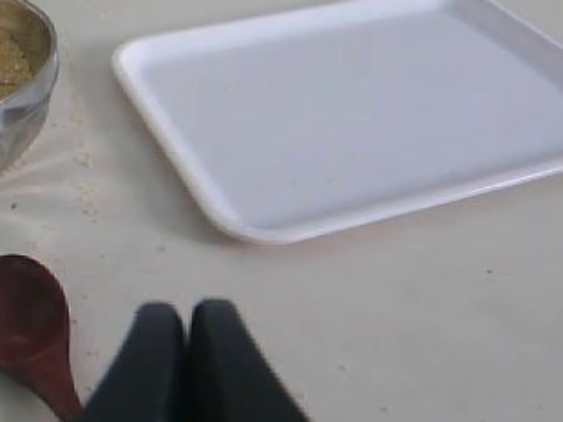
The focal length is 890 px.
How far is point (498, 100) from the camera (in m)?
0.507
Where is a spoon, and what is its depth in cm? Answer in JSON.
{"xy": [9, 301], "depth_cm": 36.0}
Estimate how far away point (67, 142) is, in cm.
46.8
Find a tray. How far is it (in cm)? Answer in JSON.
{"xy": [308, 124], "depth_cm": 48.3}
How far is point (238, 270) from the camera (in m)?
0.390
